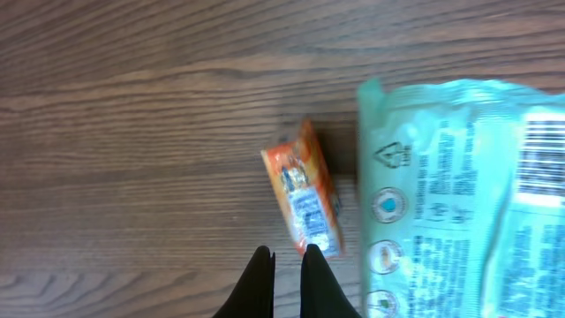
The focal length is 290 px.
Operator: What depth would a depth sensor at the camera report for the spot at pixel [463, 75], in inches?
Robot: 7.1
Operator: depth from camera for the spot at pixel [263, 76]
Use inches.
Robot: 7.9
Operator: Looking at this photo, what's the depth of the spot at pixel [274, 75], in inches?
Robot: 7.8
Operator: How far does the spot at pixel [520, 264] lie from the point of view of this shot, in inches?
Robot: 3.7
